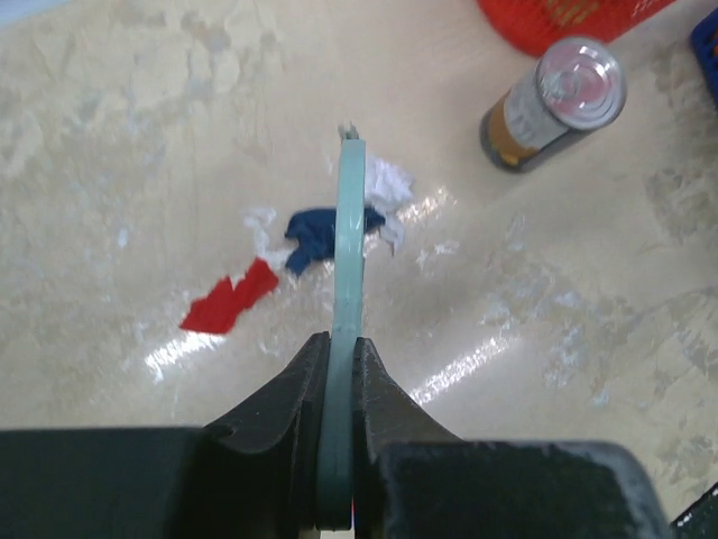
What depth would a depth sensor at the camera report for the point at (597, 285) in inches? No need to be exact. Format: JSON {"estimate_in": 17}
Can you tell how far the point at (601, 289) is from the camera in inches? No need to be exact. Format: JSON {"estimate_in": 17}
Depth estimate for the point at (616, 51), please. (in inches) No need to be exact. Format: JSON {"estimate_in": 18}
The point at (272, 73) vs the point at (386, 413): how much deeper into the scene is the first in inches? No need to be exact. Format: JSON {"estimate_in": 12}
